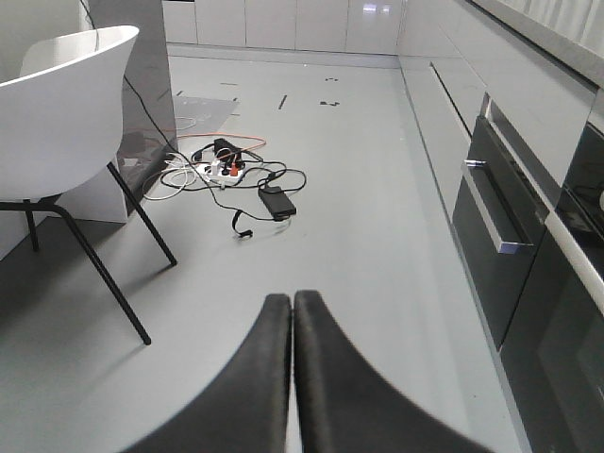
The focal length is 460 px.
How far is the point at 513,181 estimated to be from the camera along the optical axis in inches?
45.34

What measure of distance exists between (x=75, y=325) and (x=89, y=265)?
275mm

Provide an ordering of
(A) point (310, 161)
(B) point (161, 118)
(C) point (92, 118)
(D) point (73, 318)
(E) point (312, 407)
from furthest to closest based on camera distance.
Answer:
1. (A) point (310, 161)
2. (B) point (161, 118)
3. (D) point (73, 318)
4. (C) point (92, 118)
5. (E) point (312, 407)

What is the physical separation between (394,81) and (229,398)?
365.8cm

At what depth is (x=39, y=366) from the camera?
4.015 ft

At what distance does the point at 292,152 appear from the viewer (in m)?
2.423

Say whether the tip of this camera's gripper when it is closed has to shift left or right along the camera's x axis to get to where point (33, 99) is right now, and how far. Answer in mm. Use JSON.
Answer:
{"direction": "left", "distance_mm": 481}

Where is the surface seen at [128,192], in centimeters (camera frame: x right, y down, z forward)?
(-50.0, -3.9, 144.7)

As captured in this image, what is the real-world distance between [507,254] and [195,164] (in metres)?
1.476

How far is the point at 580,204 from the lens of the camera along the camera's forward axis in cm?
82.5

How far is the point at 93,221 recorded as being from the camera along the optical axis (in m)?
1.811

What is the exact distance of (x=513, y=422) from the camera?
3.623 ft

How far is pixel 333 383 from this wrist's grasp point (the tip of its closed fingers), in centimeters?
4.5

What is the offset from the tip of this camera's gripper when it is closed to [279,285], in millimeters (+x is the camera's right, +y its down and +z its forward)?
(-36, 230, 1394)

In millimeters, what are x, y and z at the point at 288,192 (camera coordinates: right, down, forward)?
(-11, -60, 2060)

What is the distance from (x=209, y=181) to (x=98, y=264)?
95.2 centimetres

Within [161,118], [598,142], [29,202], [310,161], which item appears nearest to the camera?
[598,142]

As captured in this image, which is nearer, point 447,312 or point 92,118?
point 92,118

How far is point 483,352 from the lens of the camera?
1.301 meters

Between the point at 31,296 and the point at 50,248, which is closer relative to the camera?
the point at 31,296

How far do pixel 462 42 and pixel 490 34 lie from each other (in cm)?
35.3

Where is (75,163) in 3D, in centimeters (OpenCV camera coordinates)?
(-48.5, -9.5, 106.2)

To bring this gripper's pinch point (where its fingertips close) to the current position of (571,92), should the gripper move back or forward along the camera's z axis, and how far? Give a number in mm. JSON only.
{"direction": "forward", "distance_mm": 751}

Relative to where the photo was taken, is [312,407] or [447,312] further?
[447,312]

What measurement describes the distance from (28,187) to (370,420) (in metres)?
1.130

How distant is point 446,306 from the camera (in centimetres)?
145.6

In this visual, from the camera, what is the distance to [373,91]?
3.328m
